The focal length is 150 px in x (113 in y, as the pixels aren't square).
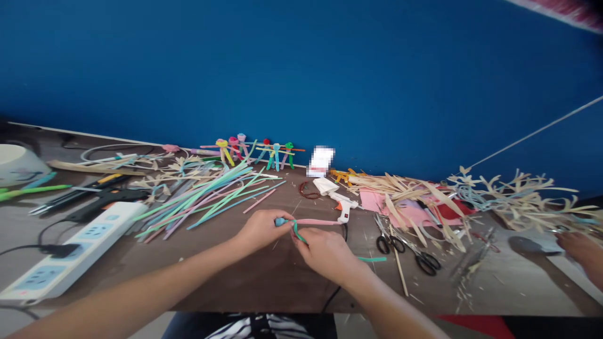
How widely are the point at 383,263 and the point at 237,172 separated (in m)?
0.523

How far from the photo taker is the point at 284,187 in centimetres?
50.7

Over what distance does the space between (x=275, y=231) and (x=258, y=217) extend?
0.043 m

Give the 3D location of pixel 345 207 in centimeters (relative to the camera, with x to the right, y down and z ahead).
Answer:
(11.4, 16.4, 46.9)

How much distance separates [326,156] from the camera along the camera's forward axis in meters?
0.525

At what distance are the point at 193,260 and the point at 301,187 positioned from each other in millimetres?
343

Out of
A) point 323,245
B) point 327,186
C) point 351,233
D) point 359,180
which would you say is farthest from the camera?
point 359,180

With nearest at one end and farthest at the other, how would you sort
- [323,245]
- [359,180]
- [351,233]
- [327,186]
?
[323,245] < [351,233] < [327,186] < [359,180]

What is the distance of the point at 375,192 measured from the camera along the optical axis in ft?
1.879

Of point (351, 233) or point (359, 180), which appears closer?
point (351, 233)

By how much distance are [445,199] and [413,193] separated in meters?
0.095

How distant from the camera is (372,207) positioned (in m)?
0.510

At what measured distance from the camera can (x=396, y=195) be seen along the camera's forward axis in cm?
55.7

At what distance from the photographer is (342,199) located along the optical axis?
48.6cm

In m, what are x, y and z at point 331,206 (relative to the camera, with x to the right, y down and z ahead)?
(0.071, 0.164, 0.480)

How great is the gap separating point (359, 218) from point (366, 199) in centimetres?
10.2

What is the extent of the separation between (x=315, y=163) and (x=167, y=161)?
0.474 metres

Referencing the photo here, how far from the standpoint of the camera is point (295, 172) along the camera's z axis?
22.61 inches

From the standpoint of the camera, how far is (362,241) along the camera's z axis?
0.411 m

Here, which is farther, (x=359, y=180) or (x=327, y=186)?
(x=359, y=180)

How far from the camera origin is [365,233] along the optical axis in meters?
0.433

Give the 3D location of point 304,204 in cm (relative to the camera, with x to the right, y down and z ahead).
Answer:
(-1.5, 15.3, 46.9)
